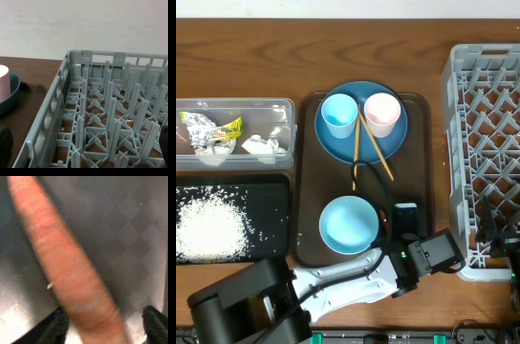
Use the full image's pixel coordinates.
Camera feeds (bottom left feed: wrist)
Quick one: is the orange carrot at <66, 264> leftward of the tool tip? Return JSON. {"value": true}
